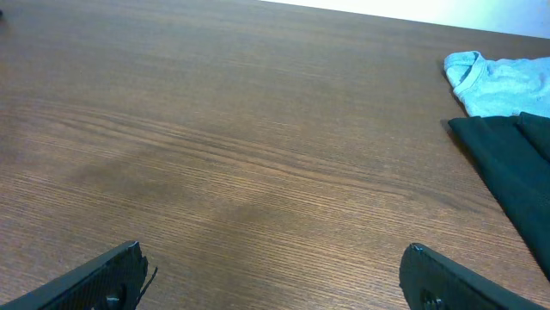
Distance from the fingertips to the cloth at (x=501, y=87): forty-four centimetres.
